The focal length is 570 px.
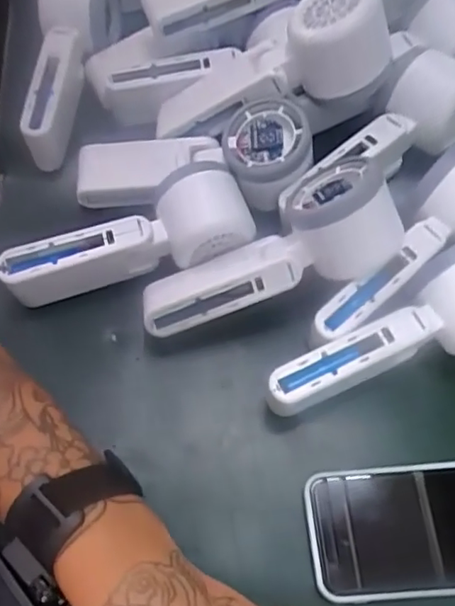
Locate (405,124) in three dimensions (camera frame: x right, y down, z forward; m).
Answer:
(0.119, -0.117, 0.416)

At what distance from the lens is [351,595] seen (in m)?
0.307

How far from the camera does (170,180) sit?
385 mm

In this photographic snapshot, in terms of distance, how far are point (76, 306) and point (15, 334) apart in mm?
45

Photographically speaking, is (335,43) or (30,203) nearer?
(335,43)

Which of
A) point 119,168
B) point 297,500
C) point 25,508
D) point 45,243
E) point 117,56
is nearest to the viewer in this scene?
point 25,508

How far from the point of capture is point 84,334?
383 millimetres

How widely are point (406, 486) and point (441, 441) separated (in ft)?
0.118

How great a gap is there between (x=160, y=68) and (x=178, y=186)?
0.113m

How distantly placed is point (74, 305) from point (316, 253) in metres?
0.167

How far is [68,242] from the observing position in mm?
377

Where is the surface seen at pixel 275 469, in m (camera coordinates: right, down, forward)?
(0.030, 0.104, 0.346)

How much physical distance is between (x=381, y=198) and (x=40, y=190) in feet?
0.812

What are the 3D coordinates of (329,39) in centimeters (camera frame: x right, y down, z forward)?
(5.9, -15.5, 37.2)

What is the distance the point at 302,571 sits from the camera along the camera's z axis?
1.052ft

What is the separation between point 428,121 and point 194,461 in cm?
28.1

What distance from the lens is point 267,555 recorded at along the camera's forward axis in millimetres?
323

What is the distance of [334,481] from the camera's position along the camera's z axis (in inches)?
13.40

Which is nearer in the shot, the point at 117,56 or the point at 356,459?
the point at 356,459

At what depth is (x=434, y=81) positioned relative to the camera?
415 mm

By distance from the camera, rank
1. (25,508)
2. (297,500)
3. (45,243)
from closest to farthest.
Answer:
(25,508), (297,500), (45,243)

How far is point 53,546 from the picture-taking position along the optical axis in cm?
24.6

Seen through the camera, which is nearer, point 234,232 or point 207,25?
point 234,232
